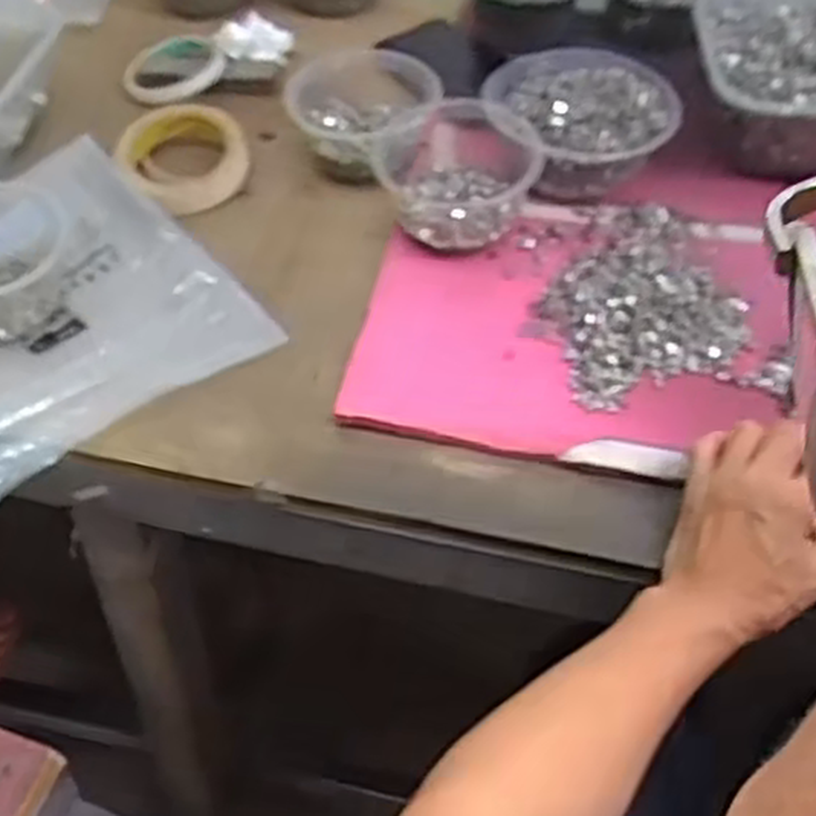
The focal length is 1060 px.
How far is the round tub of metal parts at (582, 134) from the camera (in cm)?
80.7
